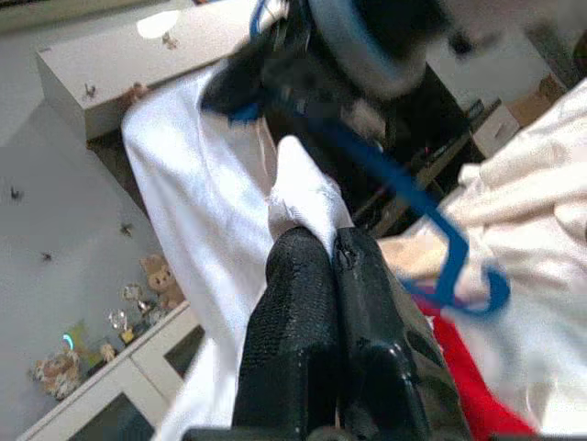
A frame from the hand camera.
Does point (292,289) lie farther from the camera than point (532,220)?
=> no
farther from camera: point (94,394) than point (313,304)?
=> yes
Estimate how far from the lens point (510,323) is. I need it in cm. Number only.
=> 21.1
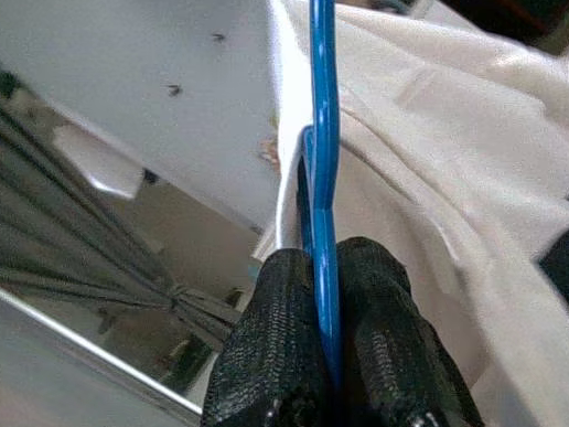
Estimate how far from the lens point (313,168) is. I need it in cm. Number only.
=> 8.3
